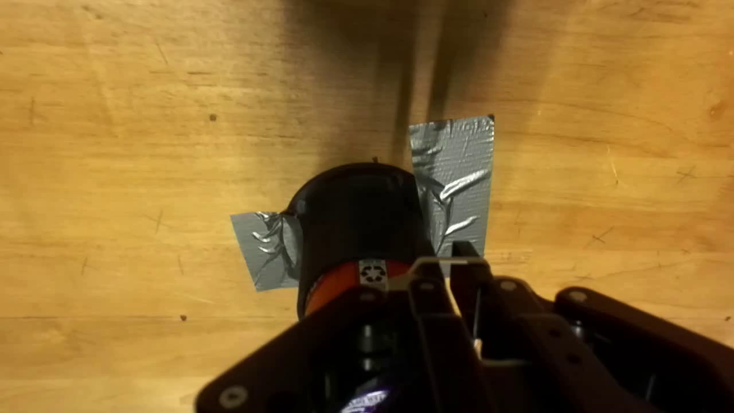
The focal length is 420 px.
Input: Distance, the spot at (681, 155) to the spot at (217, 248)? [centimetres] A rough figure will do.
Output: 30
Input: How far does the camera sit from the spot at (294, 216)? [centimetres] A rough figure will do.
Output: 26
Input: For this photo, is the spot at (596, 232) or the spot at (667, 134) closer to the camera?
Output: spot at (667, 134)
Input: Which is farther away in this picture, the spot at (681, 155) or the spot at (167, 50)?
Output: spot at (681, 155)
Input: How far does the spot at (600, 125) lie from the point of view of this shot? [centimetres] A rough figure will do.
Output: 24
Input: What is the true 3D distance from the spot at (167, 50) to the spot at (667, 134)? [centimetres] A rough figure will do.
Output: 28
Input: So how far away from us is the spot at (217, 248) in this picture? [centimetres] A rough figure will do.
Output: 28
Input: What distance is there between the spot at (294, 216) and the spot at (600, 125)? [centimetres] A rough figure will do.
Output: 19
